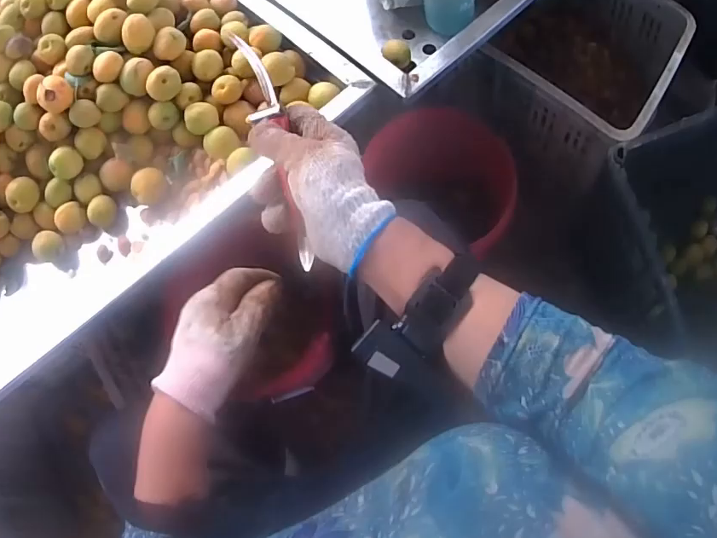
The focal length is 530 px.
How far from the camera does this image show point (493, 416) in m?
0.357

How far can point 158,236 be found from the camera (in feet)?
2.040

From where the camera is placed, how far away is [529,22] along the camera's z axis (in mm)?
1055

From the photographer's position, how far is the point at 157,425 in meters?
0.338

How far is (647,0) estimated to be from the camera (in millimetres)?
832

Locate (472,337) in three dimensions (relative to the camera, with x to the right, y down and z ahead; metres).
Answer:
(0.077, 0.047, 0.348)

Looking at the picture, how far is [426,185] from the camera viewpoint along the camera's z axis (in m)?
0.909

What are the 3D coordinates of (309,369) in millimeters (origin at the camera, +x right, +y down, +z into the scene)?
(-78, 171, 884)

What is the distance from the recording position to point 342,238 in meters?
0.367

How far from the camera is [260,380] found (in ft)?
2.705

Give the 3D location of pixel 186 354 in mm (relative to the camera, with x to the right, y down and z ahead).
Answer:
(-120, 64, 362)

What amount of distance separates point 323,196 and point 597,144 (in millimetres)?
620

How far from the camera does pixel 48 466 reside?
0.775 meters
